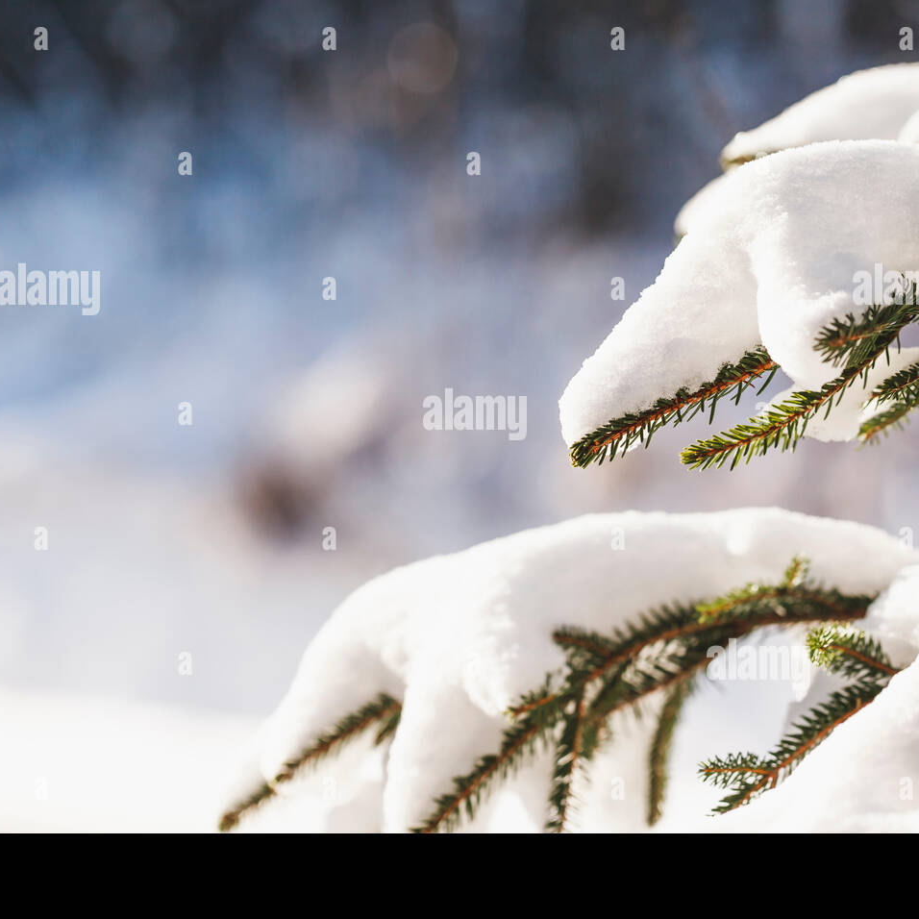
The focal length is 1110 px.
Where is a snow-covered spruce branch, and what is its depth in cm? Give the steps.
Pixel: (633, 683)
Edges: (415, 830), (805, 578)
Size in pixels = √((805 − 415)² + (830 − 578)²) = 464 px
Physical size ≈ 25.2 cm
Distance = focal length × physical size ÷ size in pixels = 1110 × 25.2 ÷ 464 = 60.3 cm
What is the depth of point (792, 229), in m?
0.391
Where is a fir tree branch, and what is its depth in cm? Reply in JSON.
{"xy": [807, 404], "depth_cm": 43.0}
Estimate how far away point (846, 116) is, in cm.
66.1
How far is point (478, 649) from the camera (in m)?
0.555
